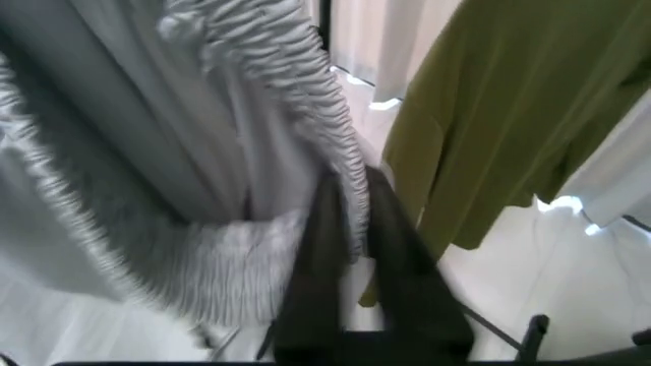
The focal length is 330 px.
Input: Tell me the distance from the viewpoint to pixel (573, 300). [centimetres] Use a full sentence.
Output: Looking through the camera, pixel (573, 300) is about 103.4cm away.
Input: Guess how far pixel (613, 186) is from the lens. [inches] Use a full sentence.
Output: Looking through the camera, pixel (613, 186) is about 42.0in away.
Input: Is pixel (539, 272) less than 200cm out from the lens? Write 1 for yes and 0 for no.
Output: 1
